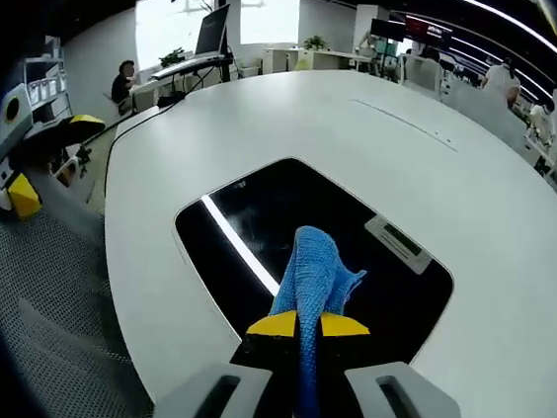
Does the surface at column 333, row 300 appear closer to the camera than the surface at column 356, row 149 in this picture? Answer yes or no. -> Yes
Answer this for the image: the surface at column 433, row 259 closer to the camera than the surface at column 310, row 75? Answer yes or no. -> Yes
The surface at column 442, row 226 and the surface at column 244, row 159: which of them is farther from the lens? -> surface at column 244, row 159
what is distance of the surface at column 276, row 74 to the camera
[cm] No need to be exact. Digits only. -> 75
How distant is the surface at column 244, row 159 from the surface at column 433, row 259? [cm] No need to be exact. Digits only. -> 23
